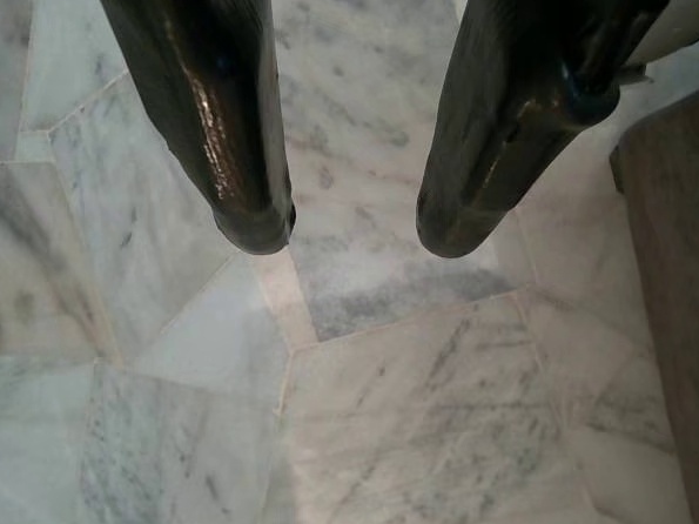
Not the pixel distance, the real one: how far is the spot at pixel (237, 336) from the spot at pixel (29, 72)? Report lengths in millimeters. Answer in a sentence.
Measured in 3D, the distance from the spot at pixel (237, 336) to the spot at pixel (29, 72) is 530 mm.
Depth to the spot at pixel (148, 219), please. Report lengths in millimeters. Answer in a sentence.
From the lens, the spot at pixel (148, 219) is about 715 mm away.
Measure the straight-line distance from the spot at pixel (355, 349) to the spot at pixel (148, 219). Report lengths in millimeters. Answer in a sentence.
Measured point to point, the spot at pixel (355, 349) and the spot at pixel (148, 219) are 373 mm apart.
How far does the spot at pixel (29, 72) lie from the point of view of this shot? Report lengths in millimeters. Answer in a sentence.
The scene depth at the spot at pixel (29, 72) is 726 mm.
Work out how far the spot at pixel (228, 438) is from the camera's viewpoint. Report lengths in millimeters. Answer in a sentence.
The camera is separated from the spot at pixel (228, 438) by 723 mm.
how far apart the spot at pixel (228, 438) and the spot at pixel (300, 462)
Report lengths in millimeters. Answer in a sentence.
The estimated distance from the spot at pixel (300, 462) to the spot at pixel (228, 438) is 118 mm.
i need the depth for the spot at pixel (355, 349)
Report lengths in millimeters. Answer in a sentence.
From the lens, the spot at pixel (355, 349) is about 675 mm away.
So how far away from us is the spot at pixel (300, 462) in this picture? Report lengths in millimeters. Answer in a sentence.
In this image, the depth of the spot at pixel (300, 462) is roughly 707 mm.
